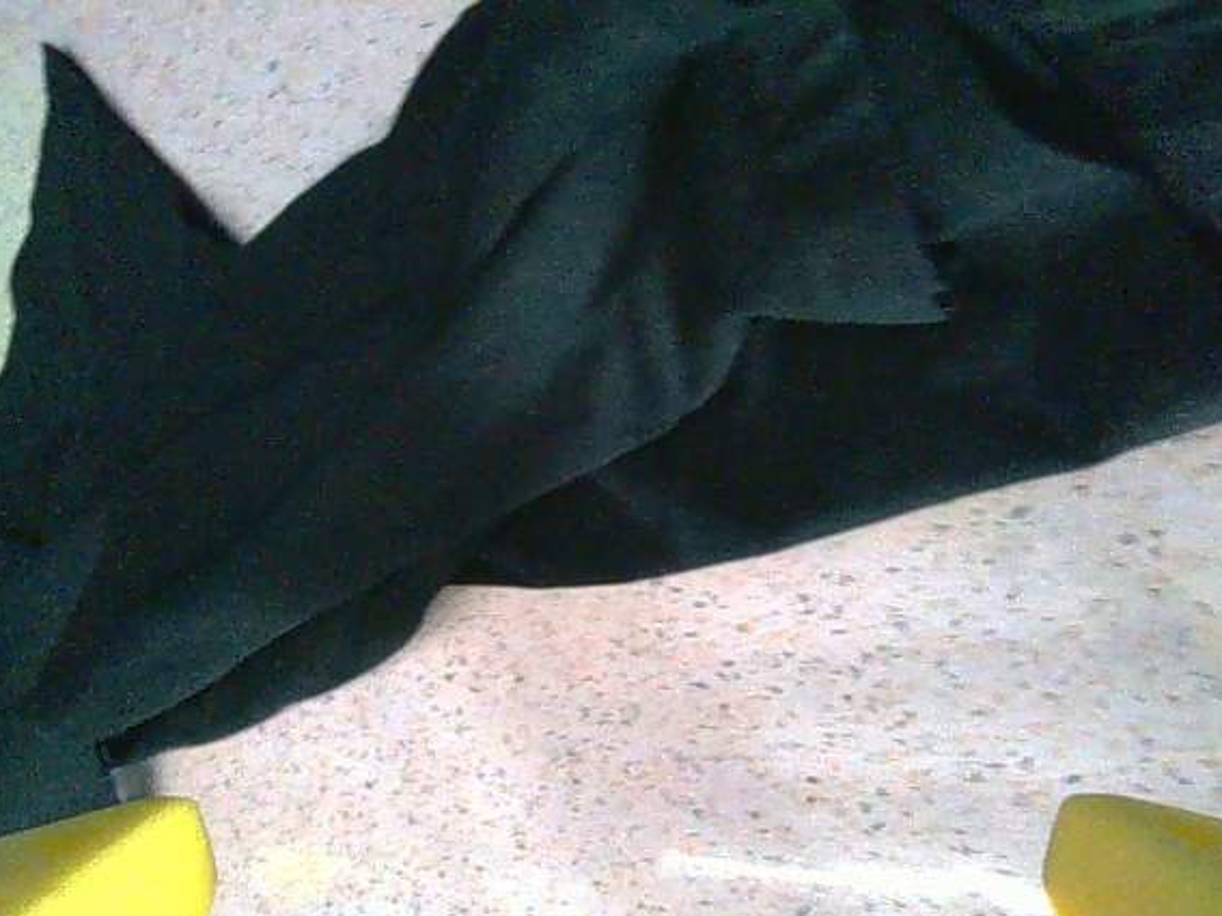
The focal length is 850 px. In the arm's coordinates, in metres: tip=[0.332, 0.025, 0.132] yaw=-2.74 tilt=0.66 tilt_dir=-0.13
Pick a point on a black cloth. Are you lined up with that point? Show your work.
Black cloth: pixel (684, 285)
Where the gripper would land if it went straight down: (917, 611)
Error right in the picture ~ -0.041 m
Error up in the picture ~ 0.072 m
Picture right, in the arm's axes = (cos(yaw), sin(yaw)) = (cos(-2.74), sin(-2.74)) = (-0.920, -0.391)
Picture up, in the arm's axes = (-sin(yaw), cos(yaw)) = (0.391, -0.920)
Move = error right * picture right + error up * picture up = -0.041 * (-0.920, -0.391) + 0.072 * (0.391, -0.920) = (0.066, -0.050) m
Target = tip + move = (0.332, 0.025) + (0.066, -0.050) = (0.398, -0.025) m
Distance to move = sqrt(0.066**2 + (-0.050)**2) = 0.083 m
Lined up (within 0.02 m)? 0.083 >= 0.02, so no
